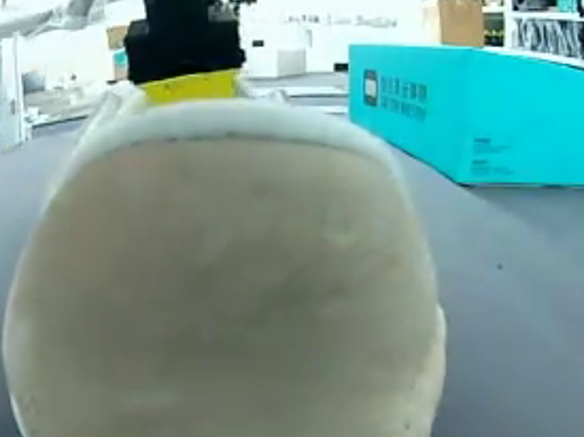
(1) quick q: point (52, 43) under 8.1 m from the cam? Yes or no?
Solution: Yes.
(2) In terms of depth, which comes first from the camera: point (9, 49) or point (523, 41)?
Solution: I'd say point (9, 49).
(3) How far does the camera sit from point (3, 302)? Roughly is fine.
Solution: Roughly 0.2 m from the viewpoint.
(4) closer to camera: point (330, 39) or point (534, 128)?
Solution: That would be point (534, 128).
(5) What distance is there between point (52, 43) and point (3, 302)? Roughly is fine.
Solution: Best guess: 4.7 m.
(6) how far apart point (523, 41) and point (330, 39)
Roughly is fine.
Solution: Just about 1.8 m.
